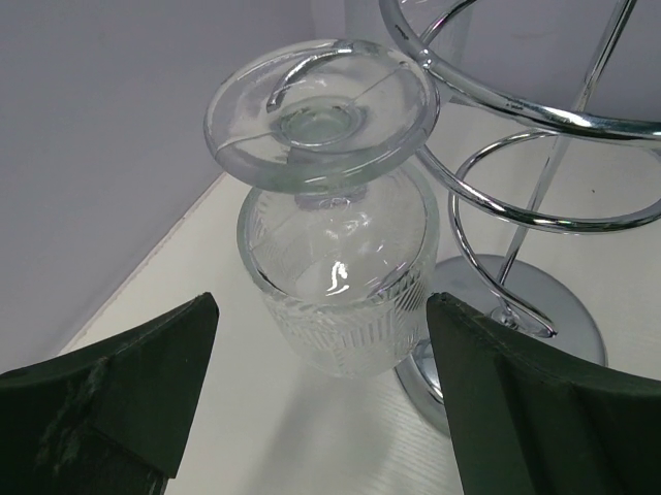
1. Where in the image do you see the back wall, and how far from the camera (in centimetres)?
(104, 124), 31 centimetres
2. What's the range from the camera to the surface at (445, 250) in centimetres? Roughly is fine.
36
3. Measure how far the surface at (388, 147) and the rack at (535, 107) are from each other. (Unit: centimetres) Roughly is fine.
4
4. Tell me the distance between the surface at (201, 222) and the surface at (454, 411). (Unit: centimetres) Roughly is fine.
34
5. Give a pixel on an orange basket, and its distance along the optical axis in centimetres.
orange basket not visible
